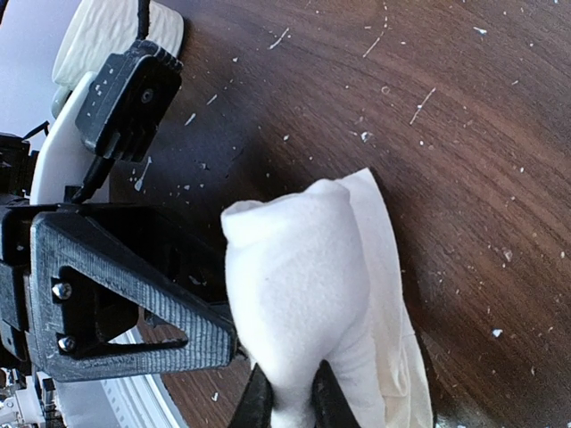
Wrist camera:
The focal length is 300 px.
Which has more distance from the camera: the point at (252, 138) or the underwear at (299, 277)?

The point at (252, 138) is further.

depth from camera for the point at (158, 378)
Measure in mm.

Somewhere near 195 mm.

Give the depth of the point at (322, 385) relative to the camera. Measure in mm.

I'd estimate 69 mm.

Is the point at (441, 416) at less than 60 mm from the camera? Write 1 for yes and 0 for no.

0

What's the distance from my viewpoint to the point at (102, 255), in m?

Somewhere near 0.086 m.

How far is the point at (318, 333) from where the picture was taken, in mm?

Its depth is about 77 mm.

